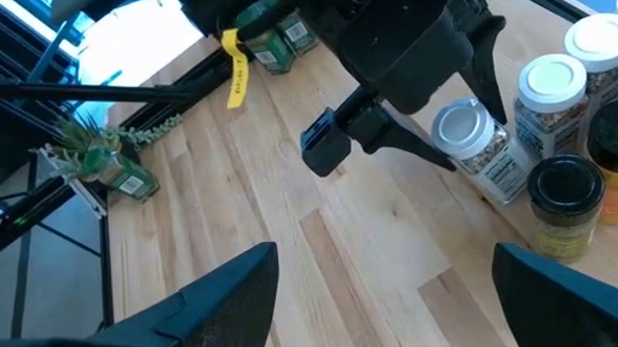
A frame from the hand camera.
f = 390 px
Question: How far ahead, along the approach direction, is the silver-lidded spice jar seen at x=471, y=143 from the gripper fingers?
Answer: 17.6 cm.

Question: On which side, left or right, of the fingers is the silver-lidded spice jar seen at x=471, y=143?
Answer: Right.

